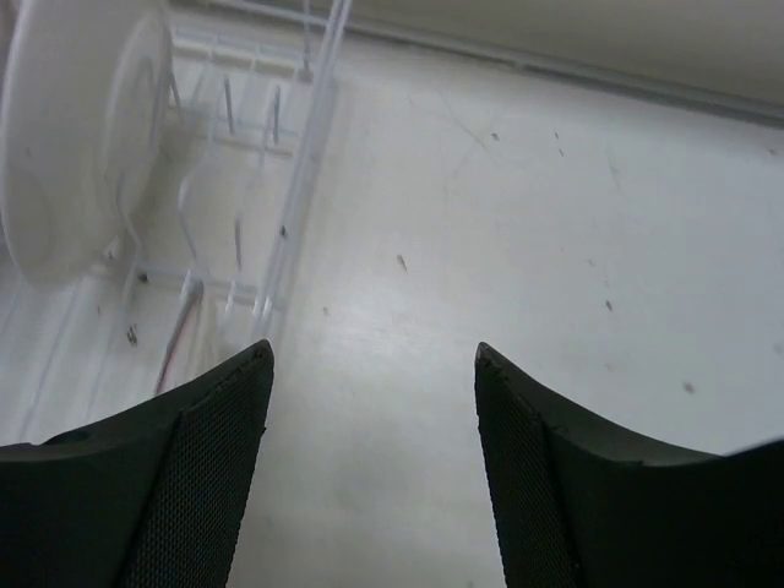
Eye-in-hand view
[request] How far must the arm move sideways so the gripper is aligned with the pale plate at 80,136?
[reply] Probably 12.3 cm left.
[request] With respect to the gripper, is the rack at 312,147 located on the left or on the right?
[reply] Easy: left.
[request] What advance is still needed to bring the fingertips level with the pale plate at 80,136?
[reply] The pale plate at 80,136: 9.4 cm.
